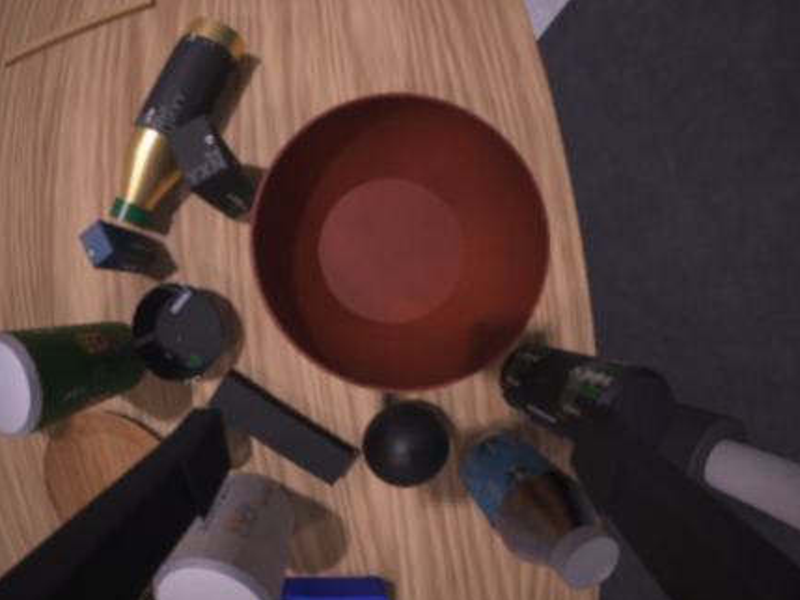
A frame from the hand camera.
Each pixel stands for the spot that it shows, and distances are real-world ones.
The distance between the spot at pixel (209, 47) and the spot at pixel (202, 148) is 10.3 cm.
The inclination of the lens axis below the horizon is 83 deg.
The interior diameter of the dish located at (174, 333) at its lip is 6.3 cm.
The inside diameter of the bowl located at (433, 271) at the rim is 16.1 cm.
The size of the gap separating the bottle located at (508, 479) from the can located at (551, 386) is 1.6 cm.
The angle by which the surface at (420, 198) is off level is 1 deg.
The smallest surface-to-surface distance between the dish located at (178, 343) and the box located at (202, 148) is 5.0 cm.
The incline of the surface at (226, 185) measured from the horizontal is 90 deg.
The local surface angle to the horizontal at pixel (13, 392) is 0 deg.
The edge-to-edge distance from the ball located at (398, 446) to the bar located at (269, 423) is 0.8 cm.
